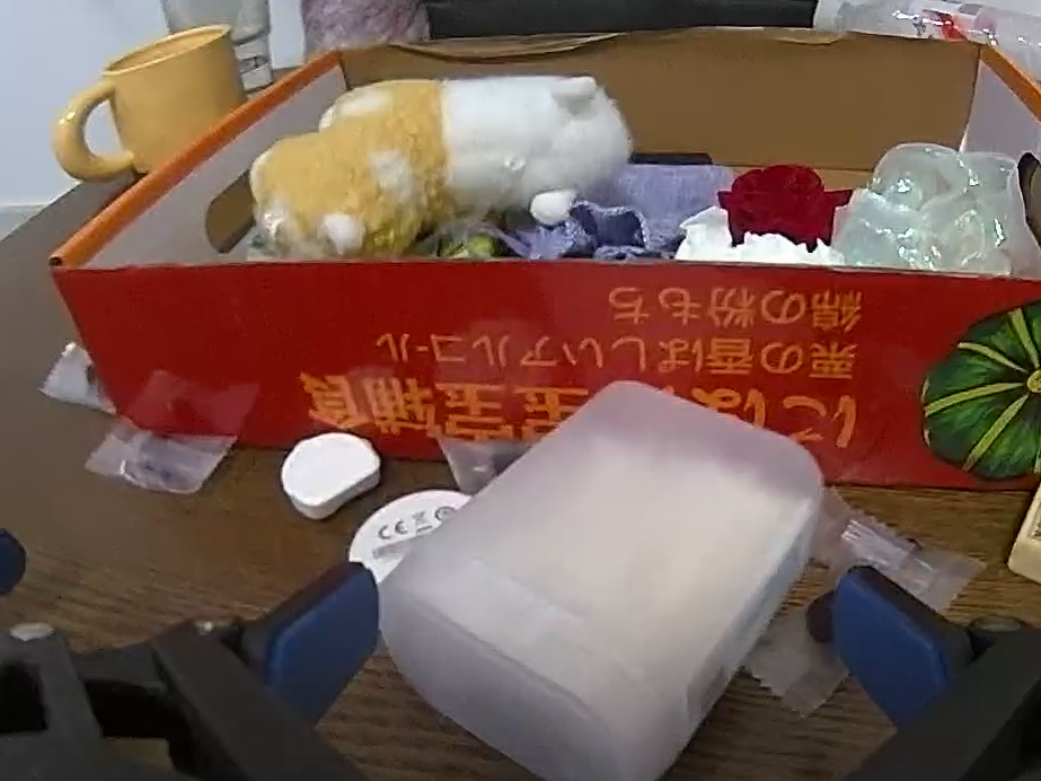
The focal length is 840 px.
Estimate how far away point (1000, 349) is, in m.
0.188
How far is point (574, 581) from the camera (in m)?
0.155
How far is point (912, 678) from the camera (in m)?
0.099
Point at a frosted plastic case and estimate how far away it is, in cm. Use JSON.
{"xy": [609, 581], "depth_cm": 15.4}
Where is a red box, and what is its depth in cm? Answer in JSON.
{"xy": [609, 356], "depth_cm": 20.8}
